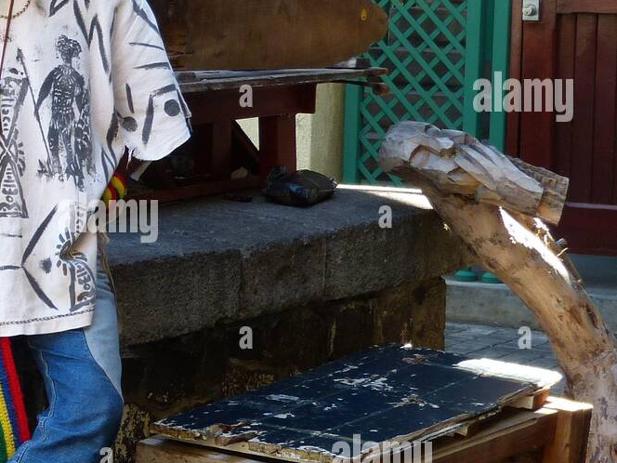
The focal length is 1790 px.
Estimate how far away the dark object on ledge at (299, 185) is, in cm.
543.4
